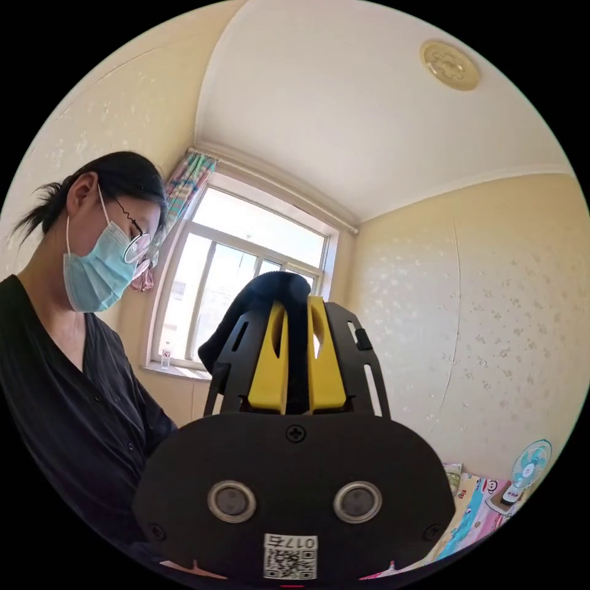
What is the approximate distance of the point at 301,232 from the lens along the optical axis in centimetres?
247.9

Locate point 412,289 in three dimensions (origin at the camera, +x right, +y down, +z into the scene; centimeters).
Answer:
(127.0, -12.3, 158.1)

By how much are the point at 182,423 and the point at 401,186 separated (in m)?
3.739

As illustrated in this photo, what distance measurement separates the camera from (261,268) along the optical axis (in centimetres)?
213.4

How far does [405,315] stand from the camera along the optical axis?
1.590 meters

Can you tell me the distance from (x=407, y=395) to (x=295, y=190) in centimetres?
271.4

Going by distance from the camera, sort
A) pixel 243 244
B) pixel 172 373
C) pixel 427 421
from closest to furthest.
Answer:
pixel 427 421, pixel 172 373, pixel 243 244

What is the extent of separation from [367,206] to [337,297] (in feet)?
4.664

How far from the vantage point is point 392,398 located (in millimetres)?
1414

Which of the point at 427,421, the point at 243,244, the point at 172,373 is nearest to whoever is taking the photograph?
the point at 427,421

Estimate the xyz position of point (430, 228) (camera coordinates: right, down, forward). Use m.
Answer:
(1.547, -0.825, 1.477)

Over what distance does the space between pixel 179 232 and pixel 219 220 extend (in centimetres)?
54.2

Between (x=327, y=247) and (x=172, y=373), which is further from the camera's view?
(x=327, y=247)

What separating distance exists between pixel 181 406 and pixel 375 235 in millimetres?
3268

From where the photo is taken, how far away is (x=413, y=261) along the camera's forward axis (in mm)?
1635

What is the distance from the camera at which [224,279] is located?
189.0 cm

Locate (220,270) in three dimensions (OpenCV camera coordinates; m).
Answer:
(-0.858, -0.355, 1.877)

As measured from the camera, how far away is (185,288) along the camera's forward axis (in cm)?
166.7

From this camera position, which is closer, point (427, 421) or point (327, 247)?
point (427, 421)

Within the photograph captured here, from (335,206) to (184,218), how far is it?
2.078 meters

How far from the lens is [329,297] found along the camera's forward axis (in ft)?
7.390

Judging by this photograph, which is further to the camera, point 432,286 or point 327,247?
point 327,247

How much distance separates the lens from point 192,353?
165.8cm
